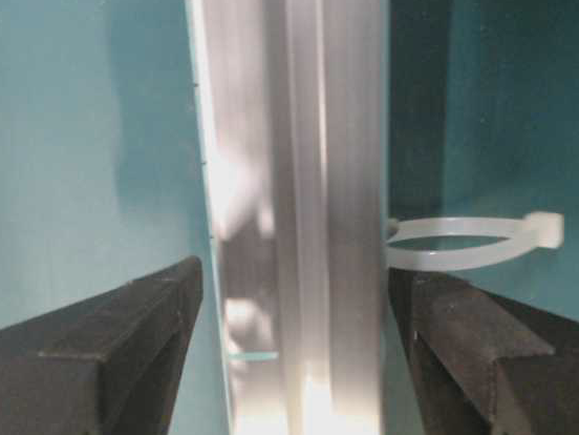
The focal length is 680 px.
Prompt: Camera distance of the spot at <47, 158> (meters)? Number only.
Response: 0.172

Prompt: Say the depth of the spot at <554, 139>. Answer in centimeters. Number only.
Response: 16.7

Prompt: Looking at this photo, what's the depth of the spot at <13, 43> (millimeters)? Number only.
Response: 162

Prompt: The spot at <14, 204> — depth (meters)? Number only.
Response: 0.176

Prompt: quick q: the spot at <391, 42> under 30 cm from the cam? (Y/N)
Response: Y

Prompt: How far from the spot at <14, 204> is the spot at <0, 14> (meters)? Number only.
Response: 0.047

